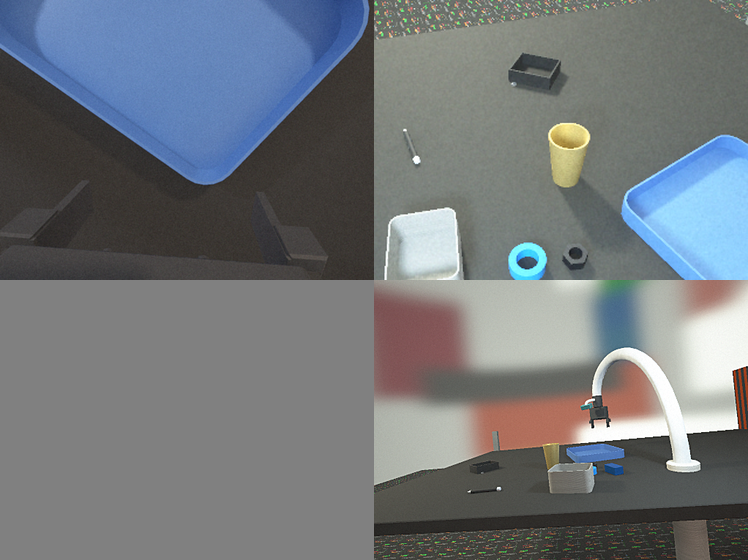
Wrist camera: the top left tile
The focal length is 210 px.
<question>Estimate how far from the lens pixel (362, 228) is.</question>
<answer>11 inches.</answer>
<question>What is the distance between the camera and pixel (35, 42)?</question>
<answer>9 inches.</answer>
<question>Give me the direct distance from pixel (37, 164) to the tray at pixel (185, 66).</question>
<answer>9 inches.</answer>
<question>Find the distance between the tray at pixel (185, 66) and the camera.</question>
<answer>9 inches.</answer>
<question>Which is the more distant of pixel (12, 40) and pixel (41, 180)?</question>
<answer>Pixel (41, 180).</answer>
